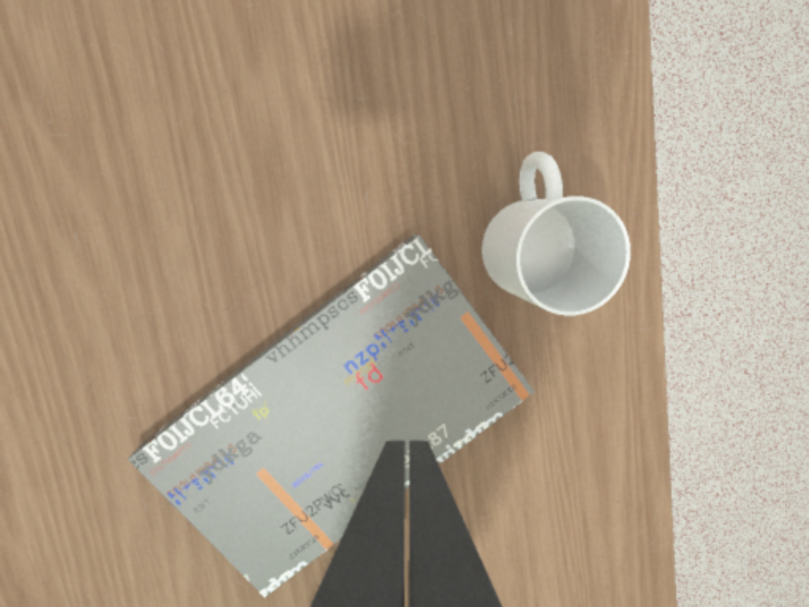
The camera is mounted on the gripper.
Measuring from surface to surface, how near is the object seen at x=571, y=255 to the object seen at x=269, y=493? 26 millimeters
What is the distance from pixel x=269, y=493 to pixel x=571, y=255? 278 millimeters
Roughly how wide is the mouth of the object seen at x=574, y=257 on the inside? 67 millimeters
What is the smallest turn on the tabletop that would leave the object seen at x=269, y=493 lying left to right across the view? 37°
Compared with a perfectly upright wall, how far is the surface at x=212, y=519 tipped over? 90°
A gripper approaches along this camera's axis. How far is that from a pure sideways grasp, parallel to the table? 78°
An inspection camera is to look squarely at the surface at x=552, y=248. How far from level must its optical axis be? 90°
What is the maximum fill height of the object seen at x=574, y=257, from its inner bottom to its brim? 71 millimeters
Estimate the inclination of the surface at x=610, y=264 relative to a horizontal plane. 90°
